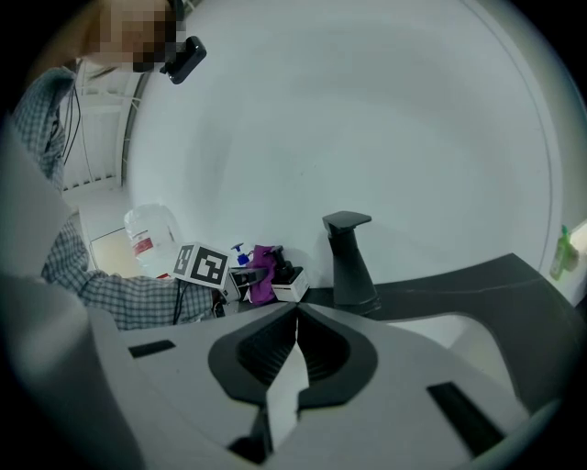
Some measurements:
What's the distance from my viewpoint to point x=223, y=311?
224 mm
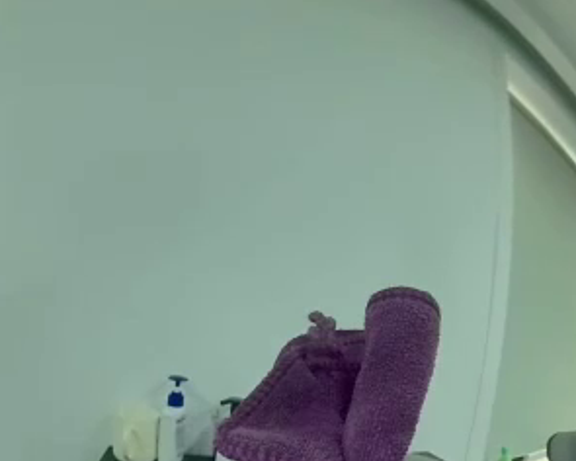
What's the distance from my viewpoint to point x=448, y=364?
737 mm
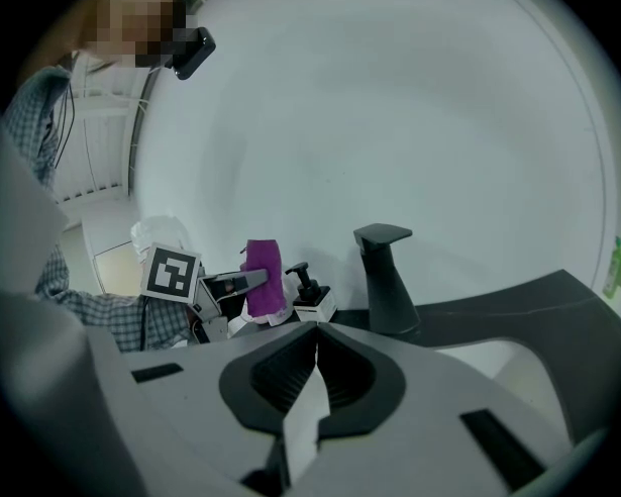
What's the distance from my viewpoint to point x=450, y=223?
194 mm
